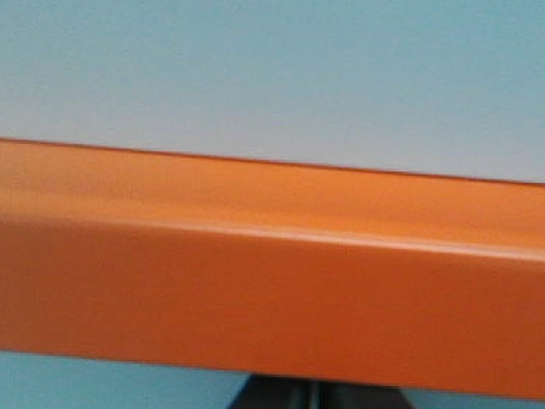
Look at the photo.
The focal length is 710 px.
Query: 3.9 centimetres — is the spot at pixel (492,25) closer than that to the camera?
A) No
B) Yes
Result: A) No
Query: If I drew a straight line from the spot at pixel (43,267) to the spot at pixel (386,138), how long would it be?
A) 23.0 centimetres
B) 2.4 centimetres
C) 5.1 centimetres
D) 10.9 centimetres
Result: C) 5.1 centimetres
Query: I want to know how far the spot at pixel (62,198) is from the camera.
A) 9.9 centimetres
B) 6.5 centimetres
Result: A) 9.9 centimetres
Query: Estimate the camera's range to the spot at pixel (33,61).
A) 10.9 centimetres
B) 5.3 centimetres
Result: A) 10.9 centimetres
Query: Work out how far the spot at pixel (69,320) is from the camera's viewpoint.
A) 19.7 centimetres
B) 78.4 centimetres
C) 39.3 centimetres
D) 9.9 centimetres
Result: D) 9.9 centimetres
Query: Distance of the spot at pixel (286,200) from camera < 6 centimetres?
A) No
B) Yes
Result: A) No
